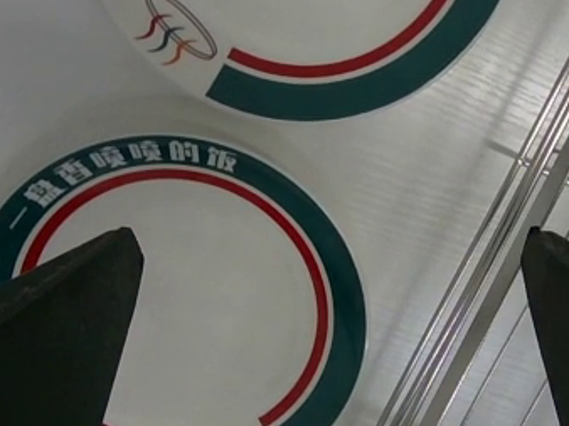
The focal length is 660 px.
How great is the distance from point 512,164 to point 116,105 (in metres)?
0.20

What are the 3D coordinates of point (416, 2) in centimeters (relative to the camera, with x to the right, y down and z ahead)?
(6.3, -10.0, 30.2)

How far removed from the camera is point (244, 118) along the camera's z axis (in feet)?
1.08

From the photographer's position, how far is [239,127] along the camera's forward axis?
1.081ft

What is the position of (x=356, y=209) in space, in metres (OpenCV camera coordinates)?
(0.037, -0.002, 0.340)

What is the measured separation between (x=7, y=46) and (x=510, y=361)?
1.007 feet

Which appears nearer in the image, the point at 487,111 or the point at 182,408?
the point at 487,111

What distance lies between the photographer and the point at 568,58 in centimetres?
31.3

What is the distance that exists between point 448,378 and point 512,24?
17.1cm

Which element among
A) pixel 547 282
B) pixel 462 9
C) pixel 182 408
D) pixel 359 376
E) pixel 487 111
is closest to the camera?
pixel 547 282

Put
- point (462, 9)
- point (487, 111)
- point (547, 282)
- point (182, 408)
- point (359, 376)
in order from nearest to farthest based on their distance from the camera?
point (547, 282), point (462, 9), point (487, 111), point (359, 376), point (182, 408)

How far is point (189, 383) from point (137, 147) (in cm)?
13.4

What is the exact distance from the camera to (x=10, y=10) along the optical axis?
319mm

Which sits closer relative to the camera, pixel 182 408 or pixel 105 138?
pixel 105 138

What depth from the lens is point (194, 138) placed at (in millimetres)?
311

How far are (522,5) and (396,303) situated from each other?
6.59 inches

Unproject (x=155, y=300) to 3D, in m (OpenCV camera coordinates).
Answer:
(-0.066, 0.045, 0.356)

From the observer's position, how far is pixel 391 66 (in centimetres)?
30.8

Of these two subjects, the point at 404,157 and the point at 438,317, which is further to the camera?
the point at 438,317

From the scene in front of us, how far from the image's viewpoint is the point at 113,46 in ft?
1.05

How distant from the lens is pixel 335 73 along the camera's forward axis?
0.31 meters

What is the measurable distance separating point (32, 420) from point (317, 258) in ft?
0.78

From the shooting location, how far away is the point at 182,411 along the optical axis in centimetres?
37.4
